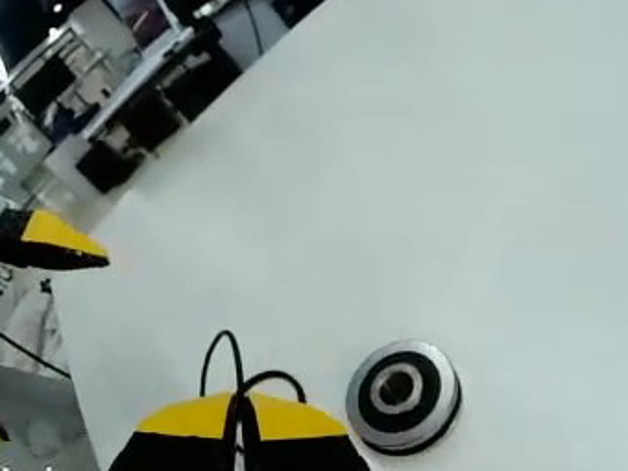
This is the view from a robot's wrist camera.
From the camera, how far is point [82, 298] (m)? Approximately 0.376 metres.
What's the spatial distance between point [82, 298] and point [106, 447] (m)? Approximately 0.225 metres.
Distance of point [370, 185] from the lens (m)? Approximately 0.250 metres.
